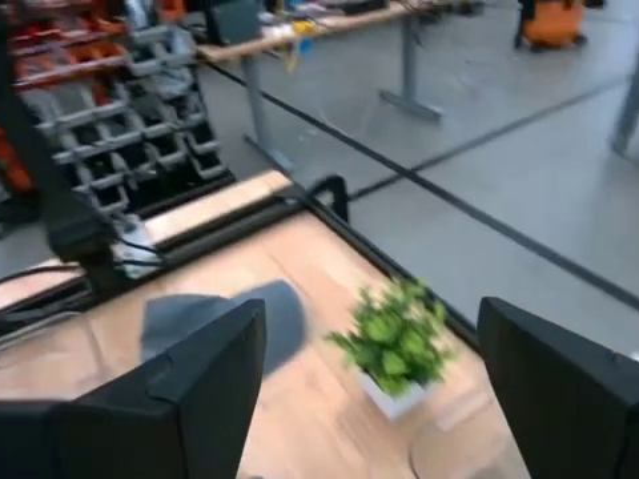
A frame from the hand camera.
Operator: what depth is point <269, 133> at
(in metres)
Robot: Roughly 3.102 m.
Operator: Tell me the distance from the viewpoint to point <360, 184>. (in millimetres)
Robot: I'd say 2559 mm.
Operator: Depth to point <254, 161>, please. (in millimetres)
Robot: It's about 2943 mm away.
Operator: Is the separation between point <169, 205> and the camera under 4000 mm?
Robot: yes
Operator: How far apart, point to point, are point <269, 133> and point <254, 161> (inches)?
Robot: Somewhere around 11.5 in.
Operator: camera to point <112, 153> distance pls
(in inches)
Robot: Point <112, 153> sits about 89.5 in away.
